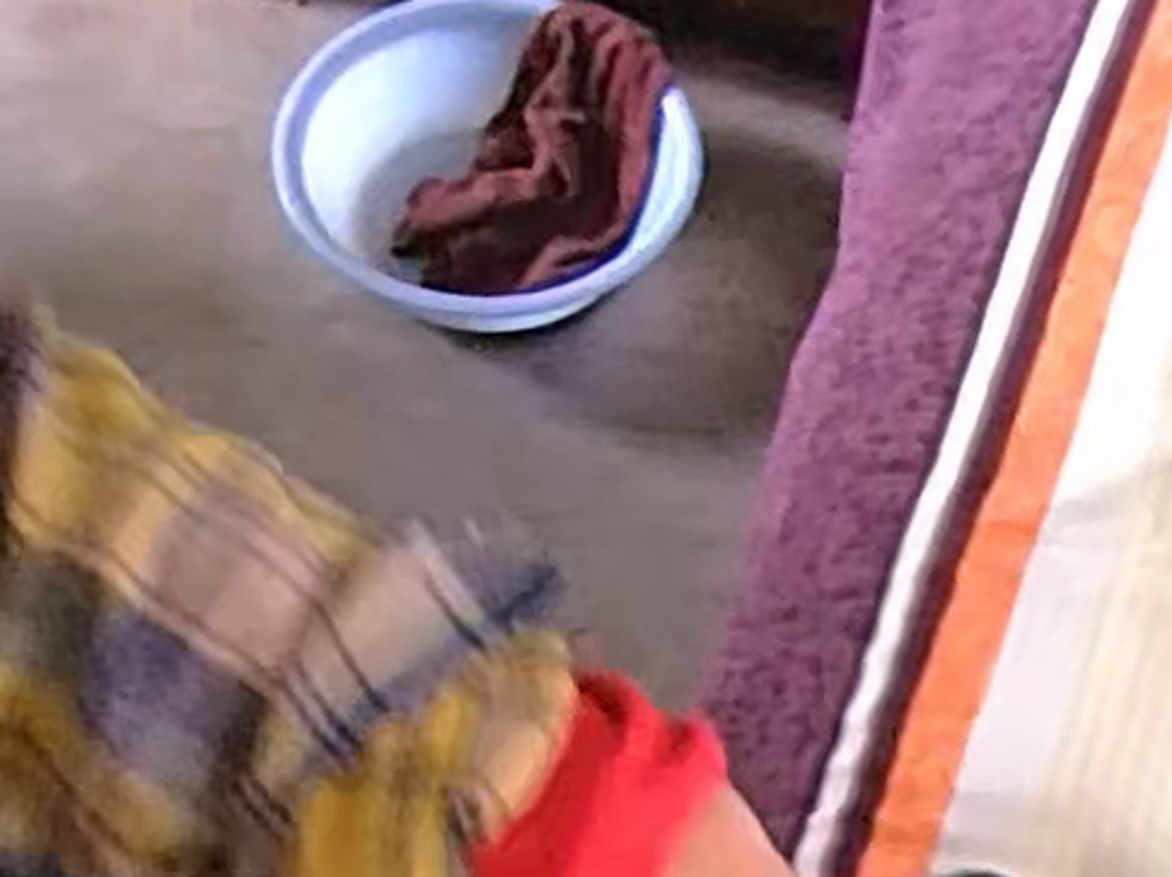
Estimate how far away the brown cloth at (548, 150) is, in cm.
137.7
